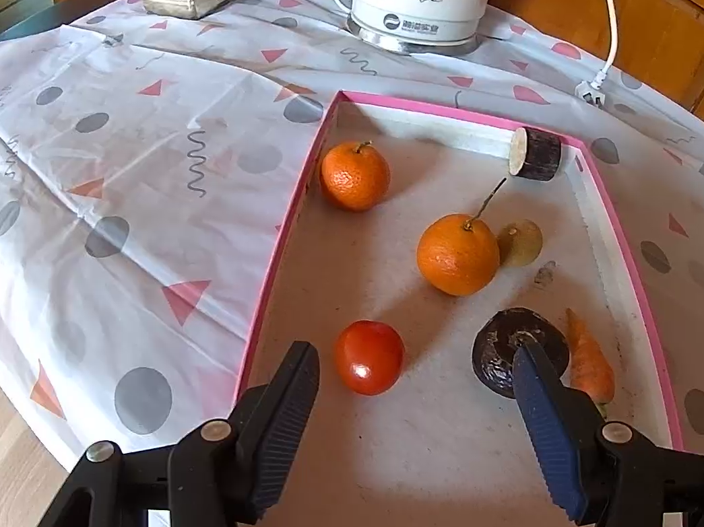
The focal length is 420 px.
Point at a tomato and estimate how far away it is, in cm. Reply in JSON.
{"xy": [370, 355], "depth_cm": 15.6}
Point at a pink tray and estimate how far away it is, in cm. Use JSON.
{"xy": [575, 254], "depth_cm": 24.8}
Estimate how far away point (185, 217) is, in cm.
21.1
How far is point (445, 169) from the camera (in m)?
0.276
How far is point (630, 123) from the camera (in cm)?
40.6
